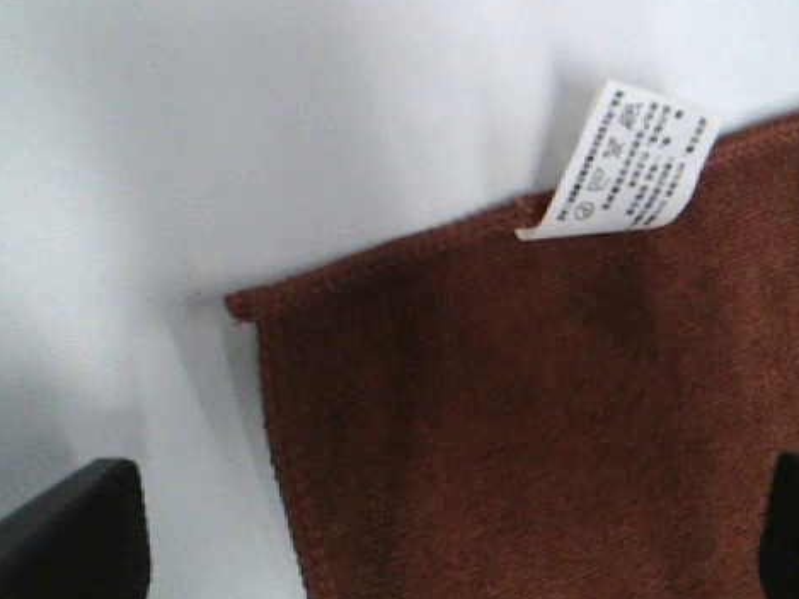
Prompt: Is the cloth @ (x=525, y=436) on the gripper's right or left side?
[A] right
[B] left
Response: A

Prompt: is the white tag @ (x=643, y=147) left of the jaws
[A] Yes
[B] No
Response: B

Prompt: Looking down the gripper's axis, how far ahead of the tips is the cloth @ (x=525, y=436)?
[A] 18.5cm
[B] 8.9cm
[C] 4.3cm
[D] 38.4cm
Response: C

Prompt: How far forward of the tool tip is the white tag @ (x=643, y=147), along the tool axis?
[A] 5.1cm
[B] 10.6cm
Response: A

